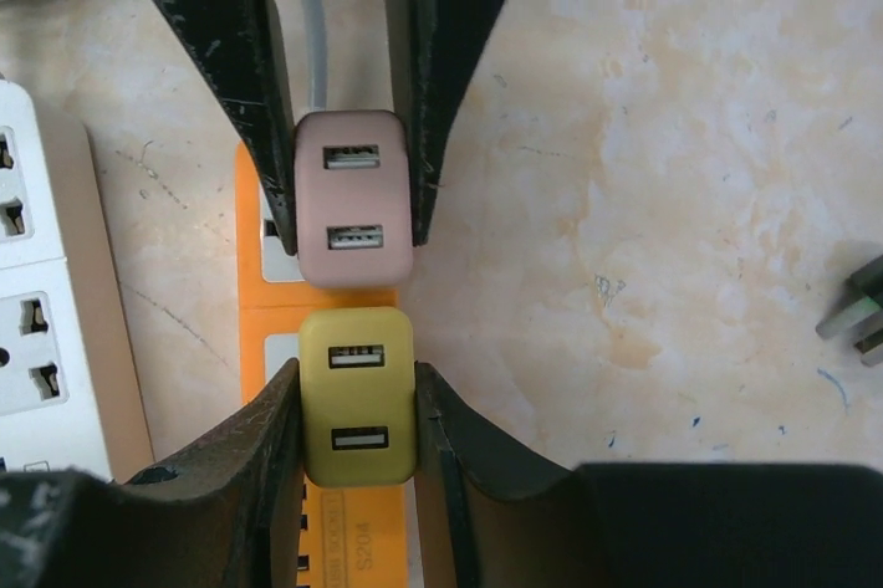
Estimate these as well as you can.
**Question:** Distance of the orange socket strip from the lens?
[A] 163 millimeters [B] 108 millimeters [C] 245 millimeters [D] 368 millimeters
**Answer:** A

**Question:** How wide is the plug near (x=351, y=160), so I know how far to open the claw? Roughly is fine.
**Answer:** 25 millimeters

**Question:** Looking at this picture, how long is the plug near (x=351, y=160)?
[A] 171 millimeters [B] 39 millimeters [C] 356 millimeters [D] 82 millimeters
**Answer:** B

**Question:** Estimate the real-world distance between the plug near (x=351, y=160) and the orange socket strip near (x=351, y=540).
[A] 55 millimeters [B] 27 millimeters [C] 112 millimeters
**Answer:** C

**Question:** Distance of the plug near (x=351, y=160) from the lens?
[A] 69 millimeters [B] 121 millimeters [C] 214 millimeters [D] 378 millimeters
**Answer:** B

